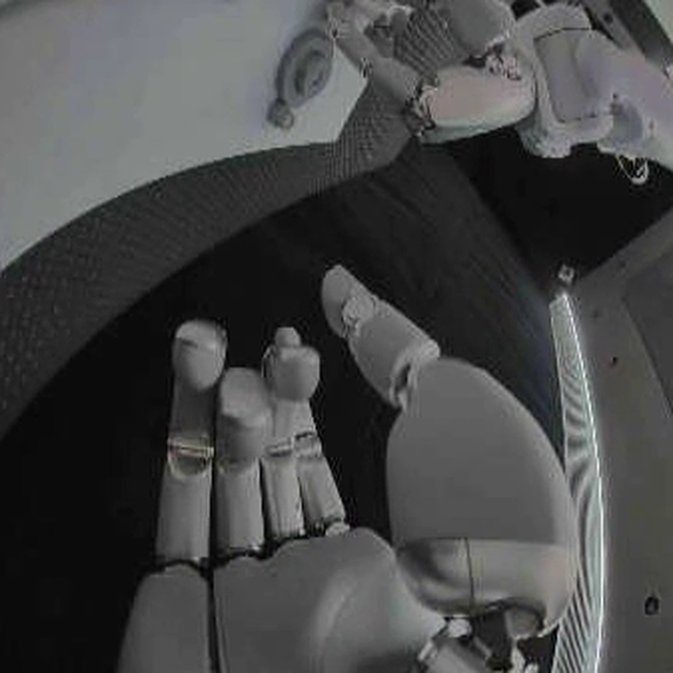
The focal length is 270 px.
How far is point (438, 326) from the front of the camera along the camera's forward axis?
48.64 inches

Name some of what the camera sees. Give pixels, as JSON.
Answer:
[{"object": "round fitting", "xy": [302, 64]}]

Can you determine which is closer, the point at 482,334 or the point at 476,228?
the point at 482,334

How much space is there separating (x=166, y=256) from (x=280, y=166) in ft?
0.525

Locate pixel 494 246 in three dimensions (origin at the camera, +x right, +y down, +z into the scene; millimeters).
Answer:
(1274, -619, 1938)

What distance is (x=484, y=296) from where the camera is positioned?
1.549 meters

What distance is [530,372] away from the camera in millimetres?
1493

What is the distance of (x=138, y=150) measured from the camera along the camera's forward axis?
0.135 m

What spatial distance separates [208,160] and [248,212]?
0.395 feet

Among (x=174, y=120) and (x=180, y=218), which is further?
(x=180, y=218)

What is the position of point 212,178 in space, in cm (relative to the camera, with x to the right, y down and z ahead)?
(-11.5, -11.9, 22.4)

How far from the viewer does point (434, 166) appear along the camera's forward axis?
201.8cm

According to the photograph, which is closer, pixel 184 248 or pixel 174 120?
pixel 174 120

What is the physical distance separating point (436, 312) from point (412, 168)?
41.94 inches

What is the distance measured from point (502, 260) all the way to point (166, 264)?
7.546 ft

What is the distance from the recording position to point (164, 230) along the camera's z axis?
0.211 m

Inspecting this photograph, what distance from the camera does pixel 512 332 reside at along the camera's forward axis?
61.45 inches

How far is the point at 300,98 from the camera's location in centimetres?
21.4
